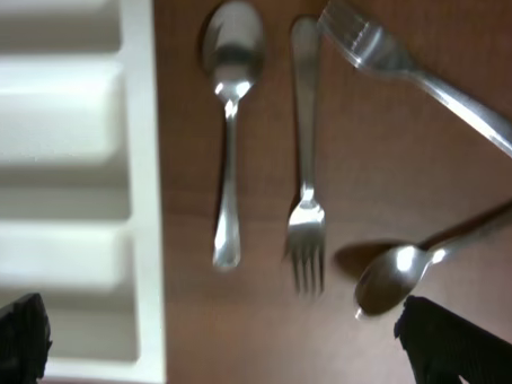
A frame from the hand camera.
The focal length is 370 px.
> What's the distance from the claw tips to the spoon at (232, 45) (millimeters)?
204 millimeters
> how much to move the arm left or right and up or down so it lines up with the fork at (378, 55)
Report lengths in millimeters.
104 millimeters to the right and 45 millimeters up
> how much further forward from the fingertips to the fork at (378, 55)
Report lengths in millimeters.
190 millimeters
